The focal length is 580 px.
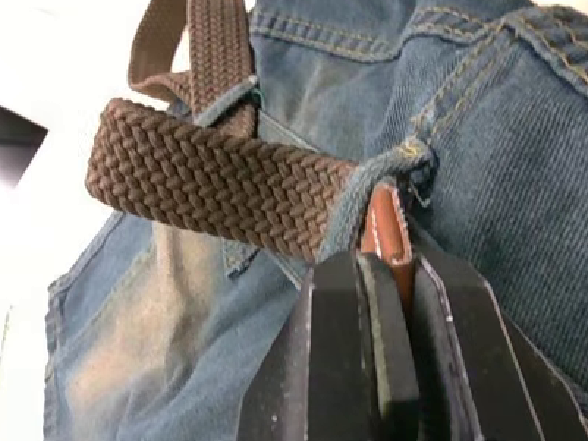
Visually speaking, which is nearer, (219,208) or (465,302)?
(465,302)

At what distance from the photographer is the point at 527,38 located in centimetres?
10.8

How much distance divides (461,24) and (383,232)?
0.066 meters

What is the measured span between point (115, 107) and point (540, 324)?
11.2 cm

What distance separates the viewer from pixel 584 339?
0.087m

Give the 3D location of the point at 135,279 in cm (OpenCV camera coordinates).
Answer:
(-8.5, 3.2, 31.9)

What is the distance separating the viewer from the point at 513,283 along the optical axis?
9.7 cm

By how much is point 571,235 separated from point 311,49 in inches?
5.47

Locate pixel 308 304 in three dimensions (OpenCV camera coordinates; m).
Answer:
(0.002, 0.010, 0.070)

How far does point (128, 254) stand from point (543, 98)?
294mm

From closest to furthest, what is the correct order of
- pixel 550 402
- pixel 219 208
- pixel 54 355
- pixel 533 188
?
pixel 550 402 < pixel 533 188 < pixel 219 208 < pixel 54 355

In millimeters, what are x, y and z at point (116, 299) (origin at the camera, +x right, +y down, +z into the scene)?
(-102, 46, 342)

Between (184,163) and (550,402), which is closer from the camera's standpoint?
(550,402)

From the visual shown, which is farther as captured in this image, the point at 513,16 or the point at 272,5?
the point at 272,5

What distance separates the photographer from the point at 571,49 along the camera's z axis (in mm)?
102

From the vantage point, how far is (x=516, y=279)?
0.316 ft

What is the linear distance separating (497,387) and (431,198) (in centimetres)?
5.8

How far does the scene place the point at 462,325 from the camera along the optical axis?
0.214 feet

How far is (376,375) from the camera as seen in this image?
6.2 centimetres

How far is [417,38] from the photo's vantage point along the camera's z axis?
0.456 ft

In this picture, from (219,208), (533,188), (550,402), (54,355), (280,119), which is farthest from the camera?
(54,355)

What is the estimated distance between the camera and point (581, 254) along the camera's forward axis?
0.293 ft

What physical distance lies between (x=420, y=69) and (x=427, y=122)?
1.8 centimetres
